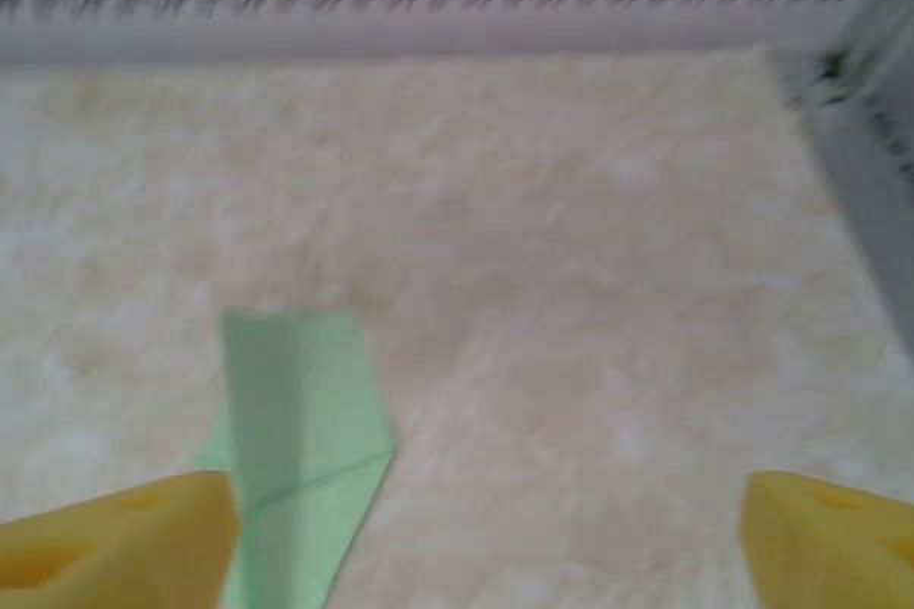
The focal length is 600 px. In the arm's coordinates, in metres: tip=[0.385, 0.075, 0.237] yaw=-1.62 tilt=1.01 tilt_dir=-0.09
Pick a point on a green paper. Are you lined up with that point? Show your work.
Green paper: pixel (301, 436)
Spot straight below the gripper: (451, 596)
Offset right in the picture ≈ -0.083 m
Offset up in the picture ≈ 0.076 m
Picture right, in the arm's axes = (cos(yaw), sin(yaw)) = (cos(-1.62), sin(-1.62)) = (-0.049, -0.999)
Picture up, in the arm's axes = (-sin(yaw), cos(yaw)) = (0.999, -0.049)
Move = offset right * picture right + offset up * picture up = -0.083 * (-0.049, -0.999) + 0.076 * (0.999, -0.049) = (0.080, 0.079) m
Goal = tip + move = (0.385, 0.075) + (0.080, 0.079) = (0.465, 0.154) m
Length of the move = sqrt(0.080^2 + 0.079^2) = 0.112 m
Lined up (within 0.02 m)? 0.112 >= 0.02, so no
